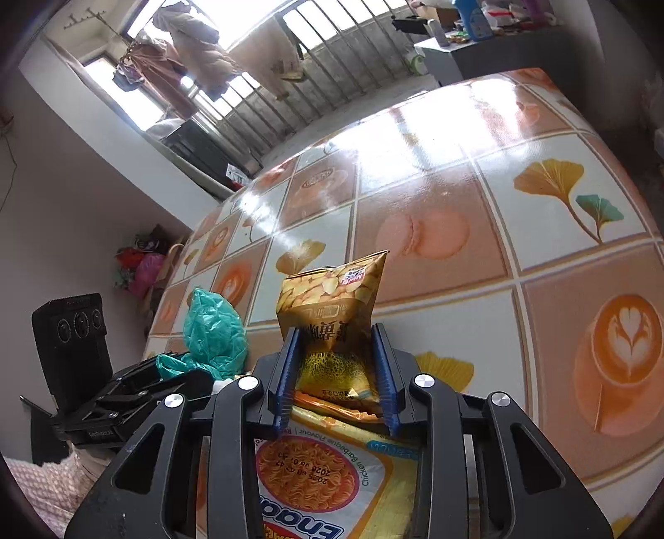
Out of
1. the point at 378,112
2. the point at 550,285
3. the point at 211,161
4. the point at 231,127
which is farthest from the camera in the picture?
the point at 231,127

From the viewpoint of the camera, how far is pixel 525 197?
0.373 ft

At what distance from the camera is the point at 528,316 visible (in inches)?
3.48

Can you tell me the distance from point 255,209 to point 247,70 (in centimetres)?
196.2

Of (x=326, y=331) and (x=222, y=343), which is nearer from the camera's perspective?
(x=326, y=331)

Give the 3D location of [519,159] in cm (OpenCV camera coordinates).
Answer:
(12.1, -7.6, 12.6)

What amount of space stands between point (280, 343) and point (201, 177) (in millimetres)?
1449

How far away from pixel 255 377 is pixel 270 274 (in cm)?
15.1

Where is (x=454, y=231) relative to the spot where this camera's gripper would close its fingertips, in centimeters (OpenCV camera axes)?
(6.5, -6.0, 0.5)

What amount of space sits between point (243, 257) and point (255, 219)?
0.061 meters

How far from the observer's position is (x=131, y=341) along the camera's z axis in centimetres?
106.8

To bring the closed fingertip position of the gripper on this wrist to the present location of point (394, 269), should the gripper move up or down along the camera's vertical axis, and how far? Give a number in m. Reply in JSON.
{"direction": "up", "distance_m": 0.038}

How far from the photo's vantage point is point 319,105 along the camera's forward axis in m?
1.838

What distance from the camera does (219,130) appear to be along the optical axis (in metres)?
1.981

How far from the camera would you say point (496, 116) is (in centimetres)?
15.6

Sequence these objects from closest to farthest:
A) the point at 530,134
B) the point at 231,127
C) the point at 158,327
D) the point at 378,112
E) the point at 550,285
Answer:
1. the point at 550,285
2. the point at 530,134
3. the point at 378,112
4. the point at 158,327
5. the point at 231,127

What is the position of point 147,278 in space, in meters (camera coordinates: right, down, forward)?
(-0.992, 0.031, 1.034)

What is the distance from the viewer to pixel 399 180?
0.603 feet

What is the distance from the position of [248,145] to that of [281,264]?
245.7 centimetres

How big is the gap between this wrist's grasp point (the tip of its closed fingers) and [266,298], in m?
0.101

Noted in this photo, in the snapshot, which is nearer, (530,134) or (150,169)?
(530,134)

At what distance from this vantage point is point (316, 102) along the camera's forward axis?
180.8 cm

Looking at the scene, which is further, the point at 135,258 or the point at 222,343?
the point at 135,258

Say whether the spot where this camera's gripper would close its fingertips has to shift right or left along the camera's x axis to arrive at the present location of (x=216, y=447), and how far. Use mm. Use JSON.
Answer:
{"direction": "left", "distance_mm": 32}

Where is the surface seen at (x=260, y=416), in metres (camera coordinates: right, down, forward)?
(-0.024, 0.044, 0.065)

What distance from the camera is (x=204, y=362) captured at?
0.163m

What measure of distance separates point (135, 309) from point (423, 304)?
1635 mm
